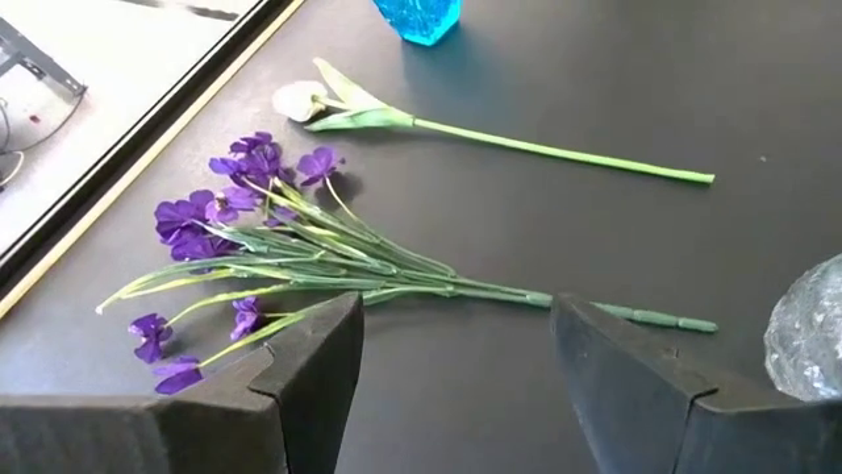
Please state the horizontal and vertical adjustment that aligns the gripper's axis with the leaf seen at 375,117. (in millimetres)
Aligning the claw with the leaf seen at 375,117 in gripper coordinates takes 48 mm to the left and 33 mm up.
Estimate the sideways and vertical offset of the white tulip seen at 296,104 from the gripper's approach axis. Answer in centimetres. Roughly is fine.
Move 12 cm to the left and 4 cm up.
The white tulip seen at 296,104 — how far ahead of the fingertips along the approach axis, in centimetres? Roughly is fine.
That'd be 28 cm.
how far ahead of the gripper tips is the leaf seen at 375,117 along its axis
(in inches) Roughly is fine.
Close to 9 in.
